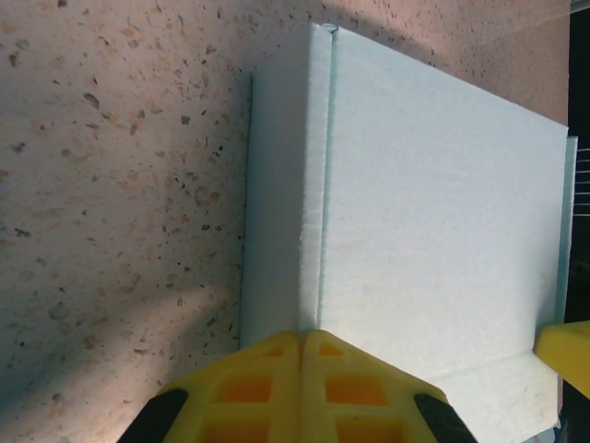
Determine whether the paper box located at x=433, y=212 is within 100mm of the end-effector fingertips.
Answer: Yep.
